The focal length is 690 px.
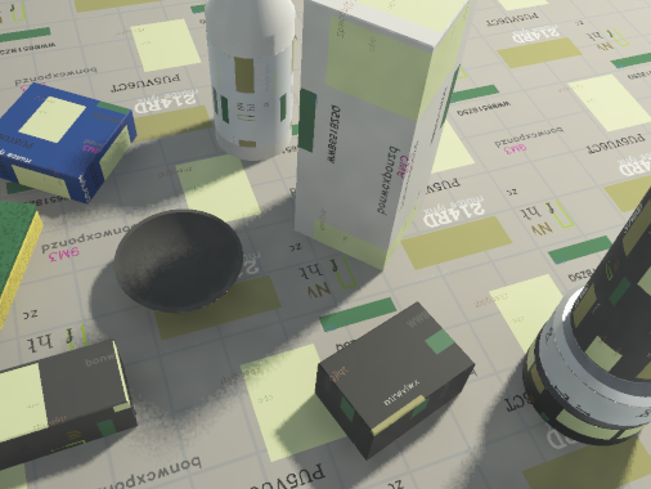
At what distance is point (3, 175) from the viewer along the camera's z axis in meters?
0.524

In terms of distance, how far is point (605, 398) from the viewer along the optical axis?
37.7 cm

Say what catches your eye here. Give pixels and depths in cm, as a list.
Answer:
- bottle (251, 54): 47.4 cm
- box (57, 142): 51.5 cm

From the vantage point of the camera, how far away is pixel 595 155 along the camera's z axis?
587mm

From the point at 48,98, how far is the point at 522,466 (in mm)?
440

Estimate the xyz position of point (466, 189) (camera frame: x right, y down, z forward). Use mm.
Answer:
(114, -44, 553)

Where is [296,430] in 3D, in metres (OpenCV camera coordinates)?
(-0.018, 0.115, 0.422)

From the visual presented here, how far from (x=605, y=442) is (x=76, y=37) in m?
0.552

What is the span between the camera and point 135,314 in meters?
0.465

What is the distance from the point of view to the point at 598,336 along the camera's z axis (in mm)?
365

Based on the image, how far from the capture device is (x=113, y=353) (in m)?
0.407

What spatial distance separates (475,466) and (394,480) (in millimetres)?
51

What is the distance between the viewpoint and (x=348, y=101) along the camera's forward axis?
15.59 inches

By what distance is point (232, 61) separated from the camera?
481mm
